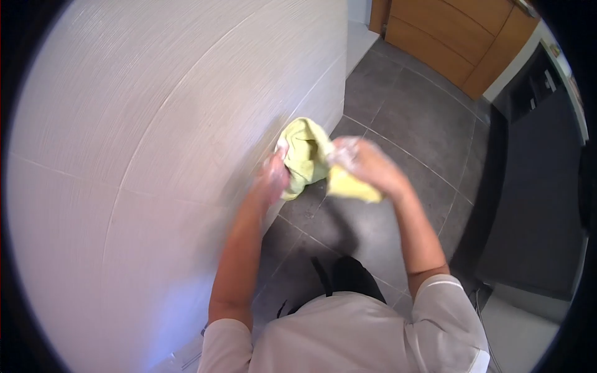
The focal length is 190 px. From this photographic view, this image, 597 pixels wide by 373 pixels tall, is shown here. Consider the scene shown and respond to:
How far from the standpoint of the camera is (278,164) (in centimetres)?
32.0

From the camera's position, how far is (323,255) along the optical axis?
82.4cm

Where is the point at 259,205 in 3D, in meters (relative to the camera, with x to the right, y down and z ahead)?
(-0.069, 0.029, 0.313)

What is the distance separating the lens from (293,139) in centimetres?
35.5

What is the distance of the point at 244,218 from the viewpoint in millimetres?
302

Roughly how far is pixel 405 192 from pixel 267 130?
0.319m

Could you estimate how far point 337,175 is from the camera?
0.284 m

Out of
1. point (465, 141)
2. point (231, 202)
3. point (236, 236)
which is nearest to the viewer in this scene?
point (236, 236)

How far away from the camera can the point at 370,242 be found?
836 millimetres

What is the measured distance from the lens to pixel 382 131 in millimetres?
866

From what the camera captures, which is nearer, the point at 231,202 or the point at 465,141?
the point at 231,202

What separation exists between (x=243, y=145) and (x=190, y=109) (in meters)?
0.167

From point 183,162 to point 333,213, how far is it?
2.382 ft

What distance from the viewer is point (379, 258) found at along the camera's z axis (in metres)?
0.828

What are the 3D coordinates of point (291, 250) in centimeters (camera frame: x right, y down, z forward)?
(-4.4, 29.3, 87.5)

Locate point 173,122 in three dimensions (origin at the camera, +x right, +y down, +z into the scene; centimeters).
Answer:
(-16.4, -8.4, 19.6)

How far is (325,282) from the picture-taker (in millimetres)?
469

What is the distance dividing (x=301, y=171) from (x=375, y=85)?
3.029 feet

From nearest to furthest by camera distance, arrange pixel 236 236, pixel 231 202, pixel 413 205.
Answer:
pixel 413 205, pixel 236 236, pixel 231 202

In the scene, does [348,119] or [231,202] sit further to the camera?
[348,119]

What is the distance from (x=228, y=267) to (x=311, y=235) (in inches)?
24.52

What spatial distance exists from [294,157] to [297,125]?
6.0 cm
